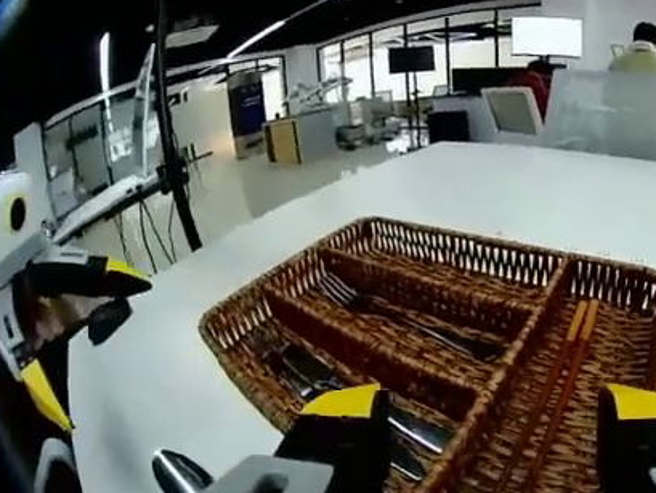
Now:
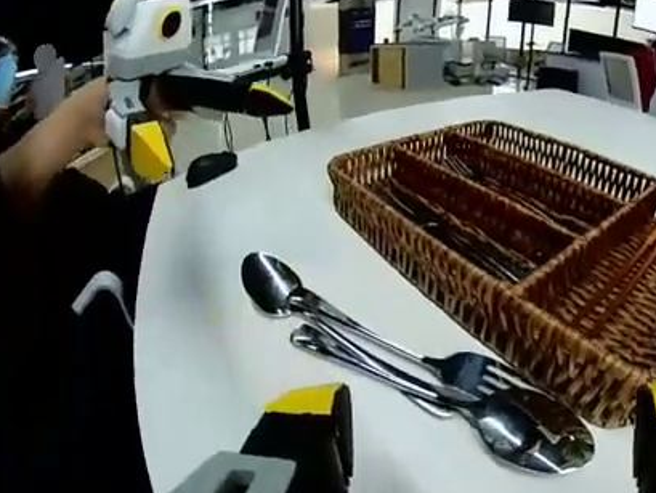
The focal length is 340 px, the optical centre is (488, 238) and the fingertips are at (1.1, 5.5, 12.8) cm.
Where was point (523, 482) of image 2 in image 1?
out of view
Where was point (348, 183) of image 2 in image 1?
[224, 350]
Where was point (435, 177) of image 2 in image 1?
[310, 323]
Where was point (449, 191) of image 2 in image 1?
[329, 338]
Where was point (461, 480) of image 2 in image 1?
out of view
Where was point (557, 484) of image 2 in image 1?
out of view
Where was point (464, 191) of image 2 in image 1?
[343, 341]
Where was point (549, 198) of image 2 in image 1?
[444, 312]
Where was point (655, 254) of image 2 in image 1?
[581, 351]
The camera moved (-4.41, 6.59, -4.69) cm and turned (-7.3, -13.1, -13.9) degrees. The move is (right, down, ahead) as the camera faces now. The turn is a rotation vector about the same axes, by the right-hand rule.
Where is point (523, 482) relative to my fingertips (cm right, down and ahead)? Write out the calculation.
In image 1: out of view, so can't triangulate
Depth ≈ 13.6 cm
Right of the camera ≈ 1.7 cm
Down from the camera ≈ 12.1 cm
From the fingertips = (right, down, depth) - fingertips = (1.7, 12.1, 13.6) - (1.1, 5.5, 12.8) = (0.6, 6.6, 0.8) cm
If I closed now, would that point be between the fingertips? no
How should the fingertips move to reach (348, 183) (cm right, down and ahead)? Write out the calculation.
In image 1: (224, 350)
Lens distortion: too large to triangulate
Depth ≈ 28.2 cm
Right of the camera ≈ -12.5 cm
Down from the camera ≈ -4.9 cm
From the fingertips = (right, down, depth) - fingertips = (-12.5, -4.9, 28.2) - (1.1, 5.5, 12.8) = (-13.6, -10.4, 15.4) cm
If I closed now, would that point be between the fingertips? no
